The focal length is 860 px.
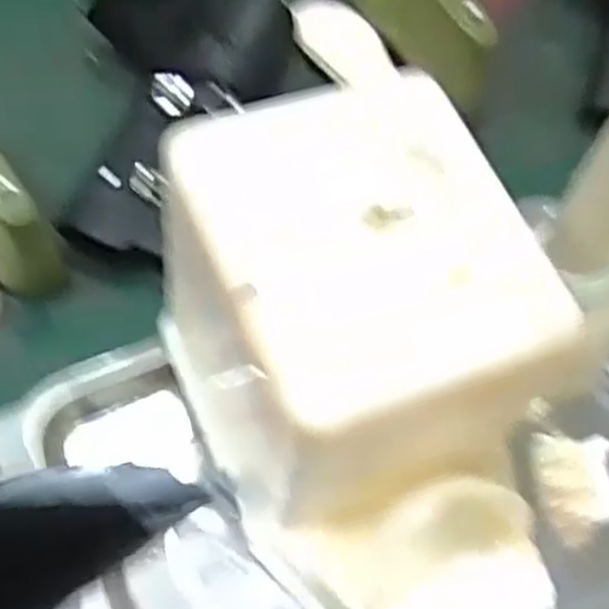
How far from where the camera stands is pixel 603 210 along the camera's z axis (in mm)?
439

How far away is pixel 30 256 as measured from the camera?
1.838 ft

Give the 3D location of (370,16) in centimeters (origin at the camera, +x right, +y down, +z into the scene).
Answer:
(5.5, -23.1, 74.6)

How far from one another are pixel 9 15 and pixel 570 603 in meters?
0.624

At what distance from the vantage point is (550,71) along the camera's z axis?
2.627 feet

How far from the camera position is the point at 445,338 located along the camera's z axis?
0.333 m

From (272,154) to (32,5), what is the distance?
0.467 metres

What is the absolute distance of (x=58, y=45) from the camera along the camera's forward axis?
0.733 meters

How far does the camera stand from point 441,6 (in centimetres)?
68.1

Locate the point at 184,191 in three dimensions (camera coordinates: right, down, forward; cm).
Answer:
(-4.8, -4.4, 35.7)

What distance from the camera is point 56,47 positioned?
0.731 meters

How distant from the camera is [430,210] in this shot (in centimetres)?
35.5

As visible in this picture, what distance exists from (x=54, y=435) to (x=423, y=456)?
211 millimetres

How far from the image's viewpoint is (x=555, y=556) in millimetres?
448

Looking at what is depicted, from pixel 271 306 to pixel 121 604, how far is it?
0.609 ft

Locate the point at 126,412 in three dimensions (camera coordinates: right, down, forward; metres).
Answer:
(-0.099, 0.061, 0.472)

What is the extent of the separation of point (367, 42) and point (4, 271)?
373mm
